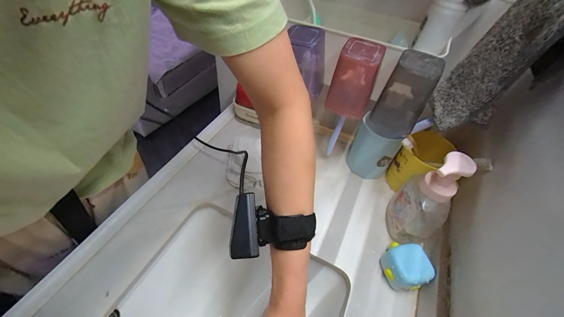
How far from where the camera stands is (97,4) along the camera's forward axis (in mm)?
167

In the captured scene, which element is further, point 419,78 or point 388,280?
point 388,280

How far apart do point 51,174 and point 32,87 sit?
72mm

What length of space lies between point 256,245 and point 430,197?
0.806 feet

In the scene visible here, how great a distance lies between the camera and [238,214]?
281 mm

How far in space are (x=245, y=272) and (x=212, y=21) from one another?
412 mm

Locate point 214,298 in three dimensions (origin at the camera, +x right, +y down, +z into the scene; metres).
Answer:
(-0.118, 0.244, 0.442)

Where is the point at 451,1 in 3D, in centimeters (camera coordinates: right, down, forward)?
(22.8, -21.0, 34.1)

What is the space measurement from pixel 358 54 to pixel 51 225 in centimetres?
46.8

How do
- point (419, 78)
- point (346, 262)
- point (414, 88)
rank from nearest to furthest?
1. point (419, 78)
2. point (414, 88)
3. point (346, 262)

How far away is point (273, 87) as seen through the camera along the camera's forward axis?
239mm

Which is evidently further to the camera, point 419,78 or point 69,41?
point 419,78

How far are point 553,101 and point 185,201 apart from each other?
0.499 m

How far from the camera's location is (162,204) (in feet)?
1.410

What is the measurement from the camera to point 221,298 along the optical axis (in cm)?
44.6

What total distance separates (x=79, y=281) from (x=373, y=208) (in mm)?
461

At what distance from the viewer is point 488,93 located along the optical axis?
0.295m

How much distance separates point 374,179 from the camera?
19.68 inches

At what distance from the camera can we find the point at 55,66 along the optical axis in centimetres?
17.2

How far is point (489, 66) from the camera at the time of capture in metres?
0.299

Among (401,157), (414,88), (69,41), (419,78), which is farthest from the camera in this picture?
(401,157)

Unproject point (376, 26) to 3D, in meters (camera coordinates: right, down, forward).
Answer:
(0.154, -0.214, 0.410)

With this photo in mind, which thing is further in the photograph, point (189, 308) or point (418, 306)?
point (189, 308)
